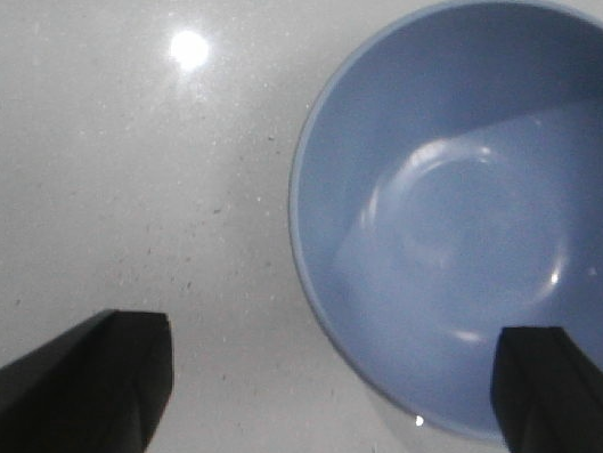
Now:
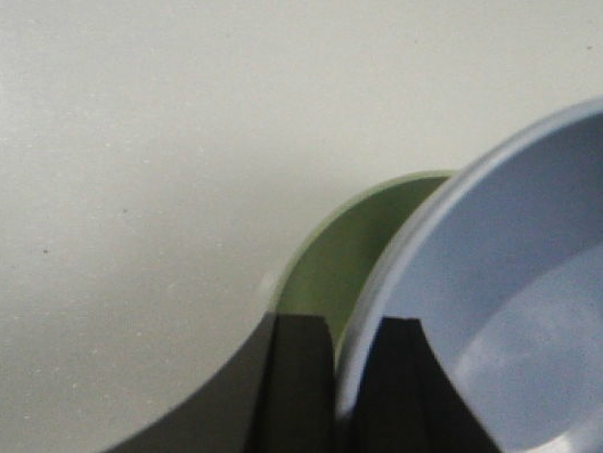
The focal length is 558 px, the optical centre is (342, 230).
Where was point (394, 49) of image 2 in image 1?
out of view
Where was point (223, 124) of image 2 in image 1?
out of view
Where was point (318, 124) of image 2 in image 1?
out of view
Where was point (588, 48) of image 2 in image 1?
out of view
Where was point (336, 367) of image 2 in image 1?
on the gripper
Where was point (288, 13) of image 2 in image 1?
out of view
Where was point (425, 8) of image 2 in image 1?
out of view
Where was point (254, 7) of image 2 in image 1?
out of view
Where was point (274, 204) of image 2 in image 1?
out of view
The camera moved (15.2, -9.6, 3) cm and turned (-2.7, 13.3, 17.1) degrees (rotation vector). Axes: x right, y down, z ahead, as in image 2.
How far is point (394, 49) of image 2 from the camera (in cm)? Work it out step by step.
Same point in image 1: out of view, so can't triangulate
Depth ≈ 25.7 cm
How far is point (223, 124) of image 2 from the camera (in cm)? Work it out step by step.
Same point in image 1: out of view, so can't triangulate
Depth ≈ 23.8 cm
